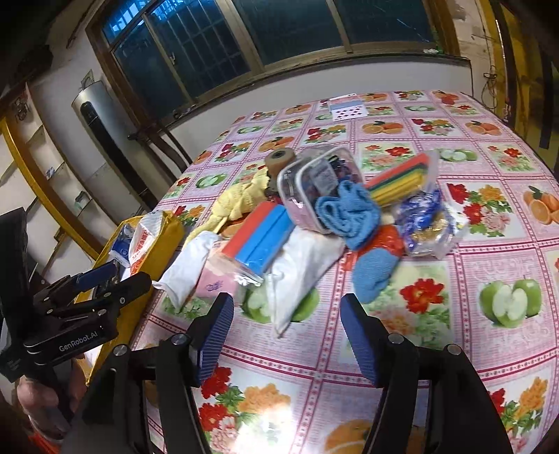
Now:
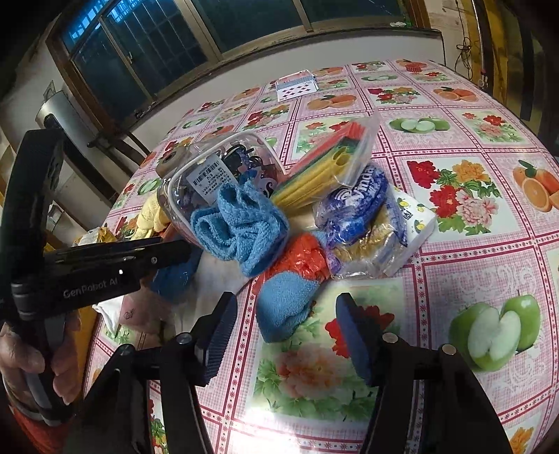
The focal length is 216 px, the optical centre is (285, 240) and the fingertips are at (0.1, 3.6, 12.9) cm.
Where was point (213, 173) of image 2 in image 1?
[324, 173]
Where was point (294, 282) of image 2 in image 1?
[385, 256]
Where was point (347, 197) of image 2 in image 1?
[420, 201]
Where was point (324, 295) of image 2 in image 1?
[396, 271]
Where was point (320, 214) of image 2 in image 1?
[400, 212]
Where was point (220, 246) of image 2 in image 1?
[340, 224]
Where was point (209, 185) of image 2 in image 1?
[321, 181]
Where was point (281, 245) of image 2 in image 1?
[374, 230]
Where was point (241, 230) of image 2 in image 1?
[354, 215]
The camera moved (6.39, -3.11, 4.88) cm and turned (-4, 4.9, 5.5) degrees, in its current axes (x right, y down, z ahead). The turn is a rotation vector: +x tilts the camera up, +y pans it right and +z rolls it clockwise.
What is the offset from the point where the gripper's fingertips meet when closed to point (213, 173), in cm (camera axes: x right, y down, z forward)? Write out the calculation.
In image 1: (324, 173)
Lens distortion: too large to triangulate
Depth by eye: about 13.9 cm
Right of the camera: about -5.0 cm
Down from the camera: about -4.7 cm
From the fingertips = (right, down, depth) - fingertips = (-5.0, -4.7, 13.9) - (0.1, 3.6, 12.9) = (-5.1, -8.3, 1.0) cm
Is that point where the fingertips would close? no
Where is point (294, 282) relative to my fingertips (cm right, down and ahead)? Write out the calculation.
In image 1: (385, 256)
Lens distortion: too large to triangulate
Depth by eye: about 12.3 cm
Right of the camera = (x - centre x) * depth / focal length = (294 - 285) * 12.3 / 216 = 0.5 cm
Down from the camera = (y - centre y) * depth / focal length = (282 - 240) * 12.3 / 216 = 2.4 cm
From the fingertips = (right, down, depth) - fingertips = (0.5, 2.4, 12.3) - (0.1, 3.6, 12.9) = (0.4, -1.2, -0.6) cm
Is that point where the fingertips would close? maybe
